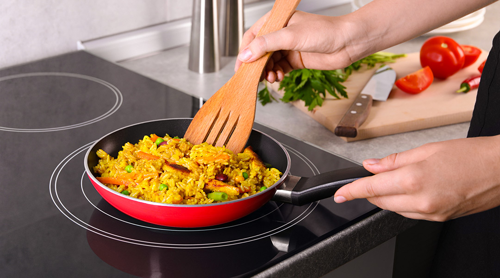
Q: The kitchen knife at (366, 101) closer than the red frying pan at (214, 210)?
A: no
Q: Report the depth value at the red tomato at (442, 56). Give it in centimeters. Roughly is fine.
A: 116 cm
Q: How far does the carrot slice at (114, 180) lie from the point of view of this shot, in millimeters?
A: 790 mm
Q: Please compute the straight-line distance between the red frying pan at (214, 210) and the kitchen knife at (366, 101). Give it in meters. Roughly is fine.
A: 0.40 m
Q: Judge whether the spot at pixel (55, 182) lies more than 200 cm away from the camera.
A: no
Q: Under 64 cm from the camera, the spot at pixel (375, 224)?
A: no
